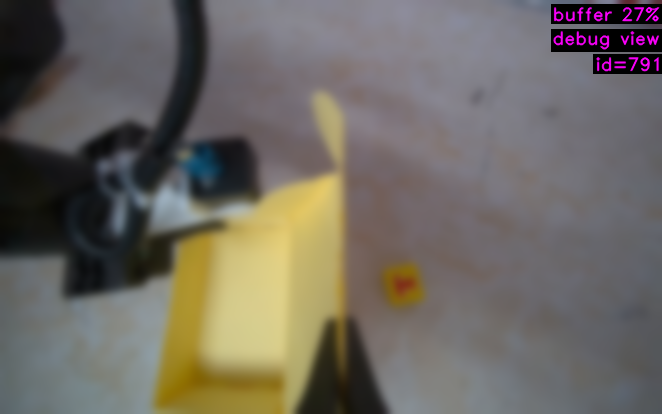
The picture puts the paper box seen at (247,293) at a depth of 23.8 cm.
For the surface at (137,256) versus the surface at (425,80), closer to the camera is the surface at (137,256).
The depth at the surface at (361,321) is 22.0 cm.
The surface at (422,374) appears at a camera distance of 20.3 cm.
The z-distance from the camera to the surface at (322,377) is 6.4 cm.
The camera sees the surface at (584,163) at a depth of 23.7 cm.
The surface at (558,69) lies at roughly 27.0 cm from the camera.
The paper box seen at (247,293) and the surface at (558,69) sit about 42.3 cm from each other.
